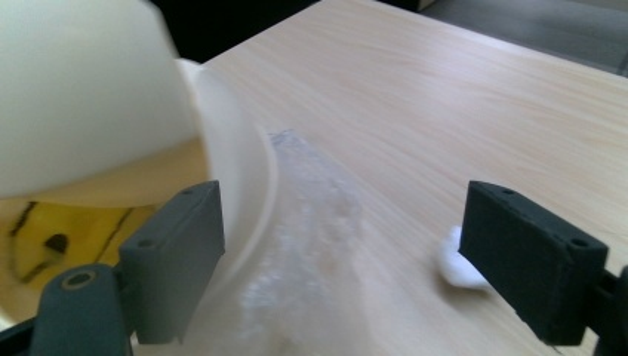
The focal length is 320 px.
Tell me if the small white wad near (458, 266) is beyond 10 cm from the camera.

yes

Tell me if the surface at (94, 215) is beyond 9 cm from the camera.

yes

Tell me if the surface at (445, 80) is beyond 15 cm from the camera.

yes

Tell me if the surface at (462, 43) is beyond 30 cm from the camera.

yes

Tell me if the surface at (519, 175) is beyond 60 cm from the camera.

no

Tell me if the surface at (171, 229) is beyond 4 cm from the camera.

yes

